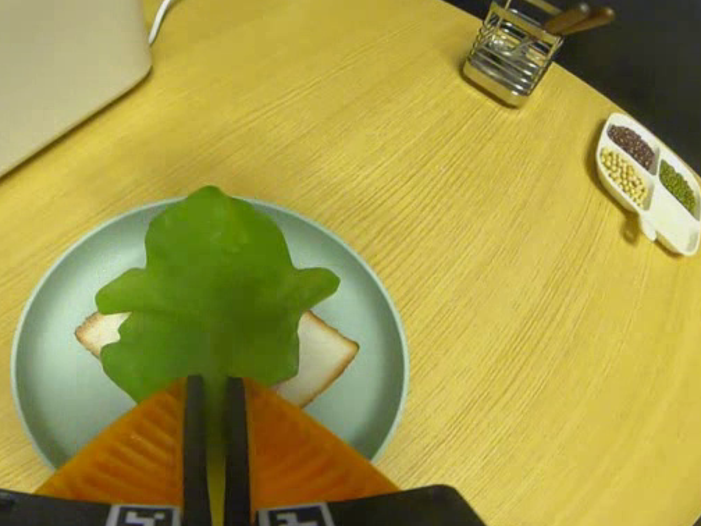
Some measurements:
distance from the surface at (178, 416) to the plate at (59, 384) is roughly 128 millimeters
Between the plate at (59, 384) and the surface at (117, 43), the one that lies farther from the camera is the surface at (117, 43).
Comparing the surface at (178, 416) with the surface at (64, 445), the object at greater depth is the surface at (64, 445).
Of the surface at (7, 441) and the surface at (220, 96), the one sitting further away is the surface at (220, 96).
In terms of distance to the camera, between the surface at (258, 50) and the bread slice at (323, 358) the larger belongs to the surface at (258, 50).
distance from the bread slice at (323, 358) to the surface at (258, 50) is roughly 335 millimeters
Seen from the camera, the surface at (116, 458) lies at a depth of 92 millimeters.
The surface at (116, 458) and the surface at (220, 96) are 334 millimeters apart.
